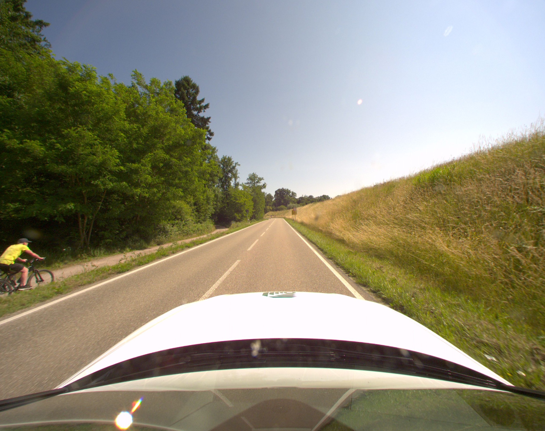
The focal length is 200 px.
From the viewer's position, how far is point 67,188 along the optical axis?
13105mm

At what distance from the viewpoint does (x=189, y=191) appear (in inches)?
648

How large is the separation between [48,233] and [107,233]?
348 centimetres

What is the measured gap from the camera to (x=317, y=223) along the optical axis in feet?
67.5

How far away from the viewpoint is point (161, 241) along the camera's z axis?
1787cm

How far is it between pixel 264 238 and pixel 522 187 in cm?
1142

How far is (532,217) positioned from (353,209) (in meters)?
13.8

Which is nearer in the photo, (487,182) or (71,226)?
(487,182)

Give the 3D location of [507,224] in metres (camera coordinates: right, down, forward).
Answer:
(5.77, 0.24, 5.09)

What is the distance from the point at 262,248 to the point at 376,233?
5.07m

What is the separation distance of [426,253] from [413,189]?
26.8ft

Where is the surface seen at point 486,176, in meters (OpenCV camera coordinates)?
(7.07, -1.26, 6.87)

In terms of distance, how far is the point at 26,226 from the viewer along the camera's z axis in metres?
14.6

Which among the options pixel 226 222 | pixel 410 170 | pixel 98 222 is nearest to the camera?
pixel 98 222

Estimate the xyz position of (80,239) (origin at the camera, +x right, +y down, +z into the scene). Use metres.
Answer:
(-12.17, 1.57, 12.70)

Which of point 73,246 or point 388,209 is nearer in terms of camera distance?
point 388,209

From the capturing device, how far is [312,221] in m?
23.8

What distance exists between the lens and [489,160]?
28.7 ft

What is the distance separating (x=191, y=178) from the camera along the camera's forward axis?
16.5m

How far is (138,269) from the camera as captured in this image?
607 centimetres

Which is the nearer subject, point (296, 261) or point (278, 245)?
point (296, 261)

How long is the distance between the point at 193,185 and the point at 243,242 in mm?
9203

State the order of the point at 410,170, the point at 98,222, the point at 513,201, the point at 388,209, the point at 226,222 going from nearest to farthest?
the point at 513,201
the point at 388,209
the point at 98,222
the point at 410,170
the point at 226,222
